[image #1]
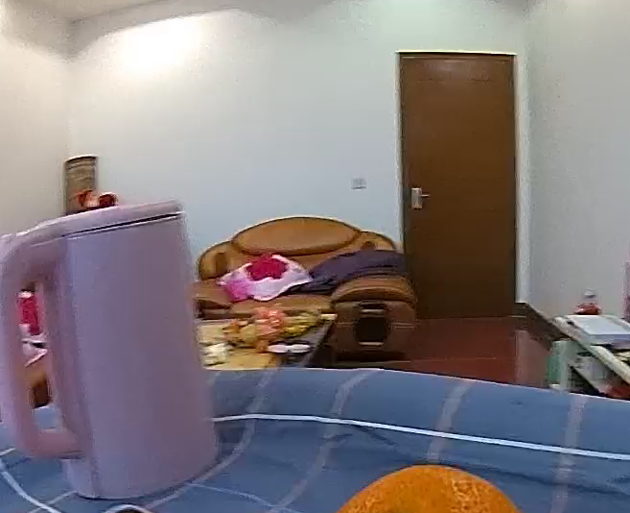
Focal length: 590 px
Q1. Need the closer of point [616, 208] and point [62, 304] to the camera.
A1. It looks like point [62, 304] is nearer.

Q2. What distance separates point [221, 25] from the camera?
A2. It's roughly 4.41 metres from the lens.

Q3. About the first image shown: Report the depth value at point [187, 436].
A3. 0.44 metres or so.

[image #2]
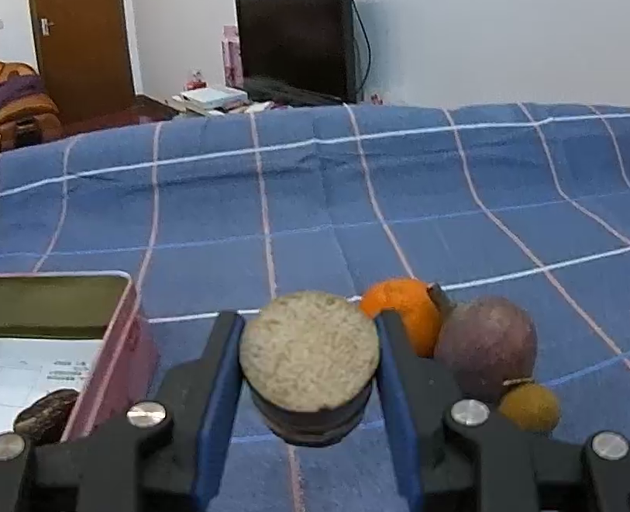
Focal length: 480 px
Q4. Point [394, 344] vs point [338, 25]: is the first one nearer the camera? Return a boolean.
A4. True

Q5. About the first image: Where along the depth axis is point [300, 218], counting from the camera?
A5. Its depth is about 4.23 metres.

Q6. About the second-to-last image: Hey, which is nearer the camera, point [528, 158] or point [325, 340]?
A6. That's point [325, 340].

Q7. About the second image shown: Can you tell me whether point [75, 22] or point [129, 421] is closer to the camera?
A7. Point [129, 421] is closer to the camera.

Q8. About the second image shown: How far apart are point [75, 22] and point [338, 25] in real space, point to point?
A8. Best guess: 3.18 metres.

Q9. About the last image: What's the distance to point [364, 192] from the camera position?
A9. The camera is 0.39 metres from point [364, 192].

